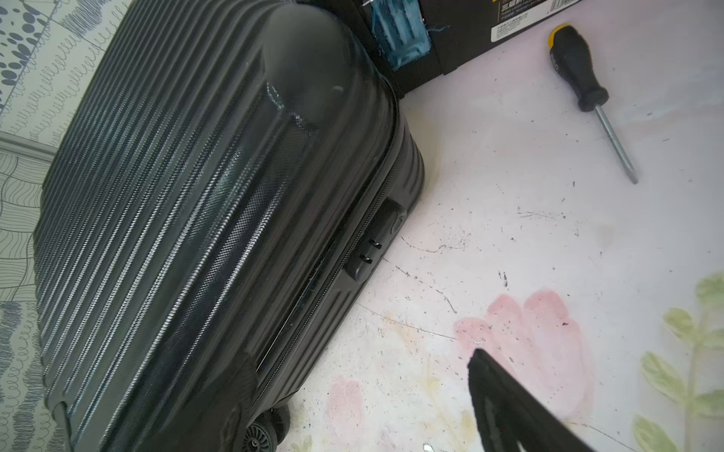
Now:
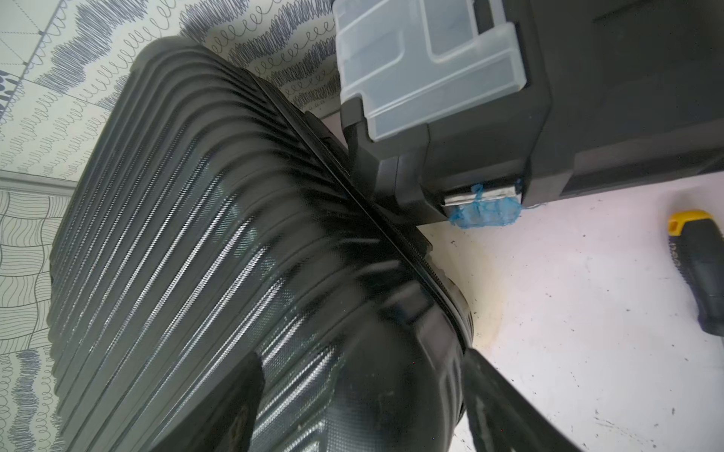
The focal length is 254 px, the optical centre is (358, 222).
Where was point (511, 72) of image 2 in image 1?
out of view
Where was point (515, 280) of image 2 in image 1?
[448, 130]
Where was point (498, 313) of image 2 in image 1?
[438, 160]
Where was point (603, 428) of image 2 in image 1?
[524, 219]
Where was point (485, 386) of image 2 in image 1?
on the gripper
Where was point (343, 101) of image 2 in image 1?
out of view
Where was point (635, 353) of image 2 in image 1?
[541, 151]
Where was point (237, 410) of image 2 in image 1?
on the gripper
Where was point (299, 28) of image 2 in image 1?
out of view
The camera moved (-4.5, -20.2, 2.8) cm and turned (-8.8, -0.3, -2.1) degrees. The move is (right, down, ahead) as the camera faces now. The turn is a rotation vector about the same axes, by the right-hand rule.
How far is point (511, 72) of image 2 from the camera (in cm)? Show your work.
In image 1: out of view, so can't triangulate
Estimated depth ≈ 11.4 cm
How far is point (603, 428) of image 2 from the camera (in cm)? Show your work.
In image 1: (524, 219)
Lens distortion: small, but non-square pixels can throw off triangulation
Estimated depth ≈ 21.9 cm
